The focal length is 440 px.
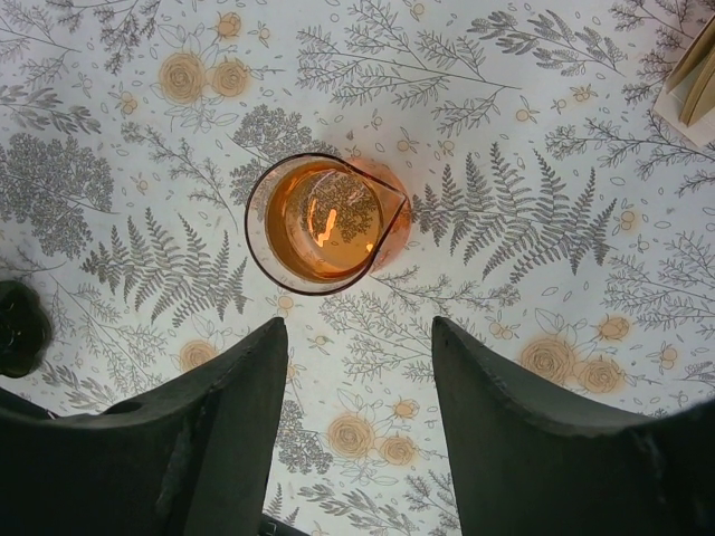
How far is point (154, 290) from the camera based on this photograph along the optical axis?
0.381 m

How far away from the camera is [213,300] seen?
37.4 centimetres

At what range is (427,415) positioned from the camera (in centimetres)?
36.1

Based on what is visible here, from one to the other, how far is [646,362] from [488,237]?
153 millimetres

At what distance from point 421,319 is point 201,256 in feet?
0.627

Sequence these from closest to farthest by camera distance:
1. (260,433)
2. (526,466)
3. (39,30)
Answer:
(526,466) → (260,433) → (39,30)

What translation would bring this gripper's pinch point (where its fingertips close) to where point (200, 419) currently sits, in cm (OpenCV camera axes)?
(-2.5, 0.5, -7.7)

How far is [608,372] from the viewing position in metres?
0.334

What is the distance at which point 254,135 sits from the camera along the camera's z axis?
1.136 feet

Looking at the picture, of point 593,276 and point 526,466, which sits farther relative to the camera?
point 593,276

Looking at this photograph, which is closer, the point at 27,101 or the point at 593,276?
the point at 593,276

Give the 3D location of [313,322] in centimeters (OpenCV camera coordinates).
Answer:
(-4.0, 4.1, 36.3)

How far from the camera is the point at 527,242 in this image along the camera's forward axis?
0.328 m

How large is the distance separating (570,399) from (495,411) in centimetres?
1.4

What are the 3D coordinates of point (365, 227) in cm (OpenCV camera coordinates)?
(0.3, -3.6, 34.5)

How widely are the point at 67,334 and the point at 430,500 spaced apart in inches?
14.19

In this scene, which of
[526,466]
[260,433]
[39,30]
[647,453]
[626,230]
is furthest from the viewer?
[39,30]

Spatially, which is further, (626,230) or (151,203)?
(151,203)

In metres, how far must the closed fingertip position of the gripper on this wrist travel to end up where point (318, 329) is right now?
0.219

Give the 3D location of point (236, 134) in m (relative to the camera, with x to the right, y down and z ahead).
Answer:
(-0.100, -0.110, 0.348)

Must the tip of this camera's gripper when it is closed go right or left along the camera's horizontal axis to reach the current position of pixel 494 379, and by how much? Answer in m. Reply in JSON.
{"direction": "right", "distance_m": 0.029}

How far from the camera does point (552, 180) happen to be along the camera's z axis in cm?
31.9

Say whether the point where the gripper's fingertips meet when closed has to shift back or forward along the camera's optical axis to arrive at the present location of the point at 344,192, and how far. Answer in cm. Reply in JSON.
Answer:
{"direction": "forward", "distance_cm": 19.4}

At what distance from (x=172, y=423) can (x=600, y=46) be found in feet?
1.165

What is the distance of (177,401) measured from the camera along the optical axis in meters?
0.077

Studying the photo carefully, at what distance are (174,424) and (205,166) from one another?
1.079ft

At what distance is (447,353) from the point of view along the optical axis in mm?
124
